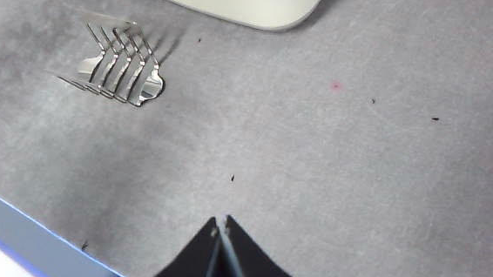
Report the distance the rack near 120,65 lies ahead of the fingertips along the gripper's heading. A rough figure will do. Say it as you would aloud.

thirty-six centimetres

Align with the rack near 120,65: left or right?

left

